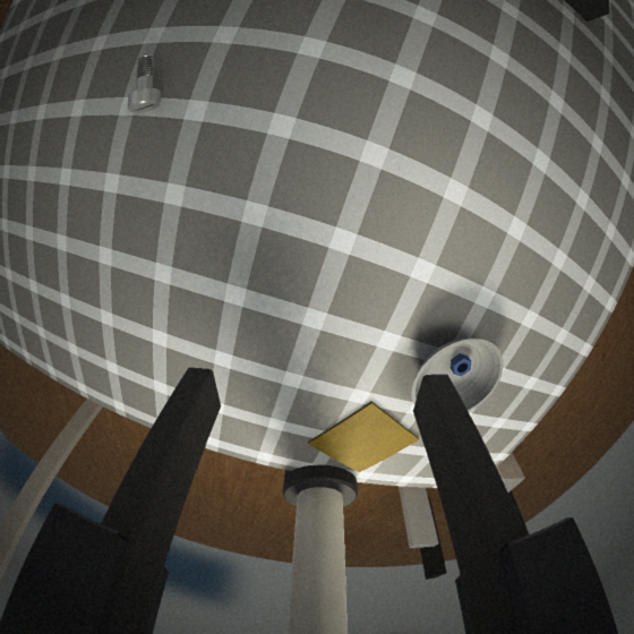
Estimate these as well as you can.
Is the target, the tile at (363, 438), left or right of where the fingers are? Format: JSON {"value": "right"}
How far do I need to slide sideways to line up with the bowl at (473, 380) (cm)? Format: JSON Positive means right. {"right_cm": 13.7}
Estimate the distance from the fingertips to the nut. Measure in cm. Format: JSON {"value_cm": 16.6}
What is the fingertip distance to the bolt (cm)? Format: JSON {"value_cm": 20.7}
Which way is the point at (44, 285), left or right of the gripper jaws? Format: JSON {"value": "left"}
